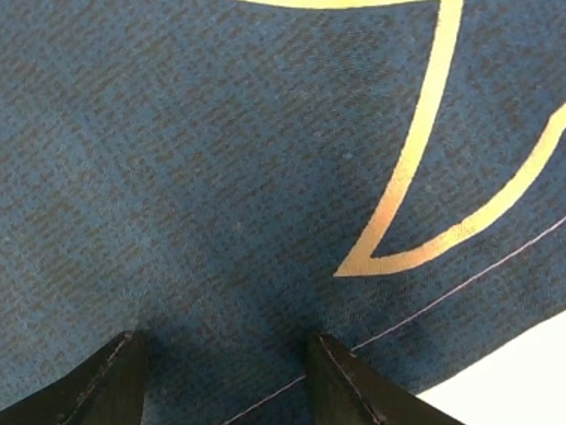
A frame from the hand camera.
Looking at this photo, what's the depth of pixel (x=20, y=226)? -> Close to 5.6 inches.
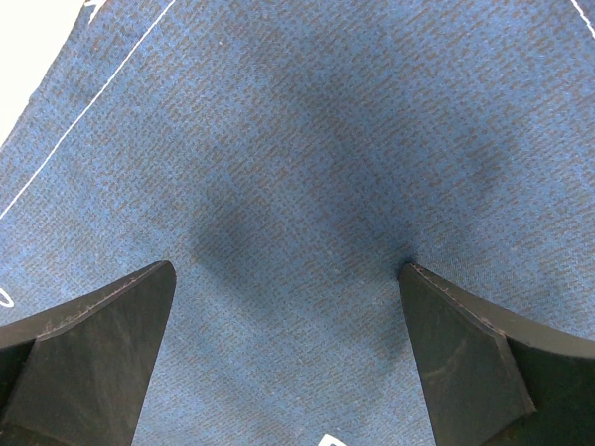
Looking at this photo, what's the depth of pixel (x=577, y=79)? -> Close to 4.5 inches.
